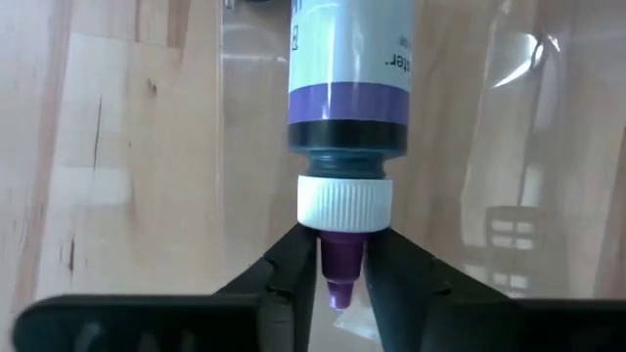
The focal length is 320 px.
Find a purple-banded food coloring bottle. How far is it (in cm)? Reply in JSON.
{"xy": [350, 33], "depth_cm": 8.1}
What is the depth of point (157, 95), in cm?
11.1
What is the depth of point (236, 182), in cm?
11.3
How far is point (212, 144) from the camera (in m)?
0.112
